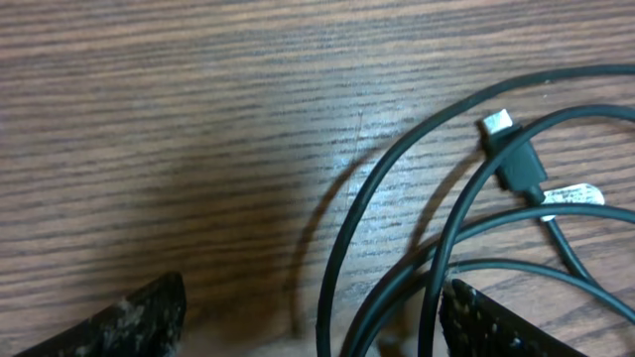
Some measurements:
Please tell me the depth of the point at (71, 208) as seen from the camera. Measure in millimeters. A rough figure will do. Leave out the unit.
106
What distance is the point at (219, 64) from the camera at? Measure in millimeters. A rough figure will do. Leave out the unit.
113
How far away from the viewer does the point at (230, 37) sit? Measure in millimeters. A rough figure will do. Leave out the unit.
114
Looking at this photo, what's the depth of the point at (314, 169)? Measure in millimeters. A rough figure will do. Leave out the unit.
112
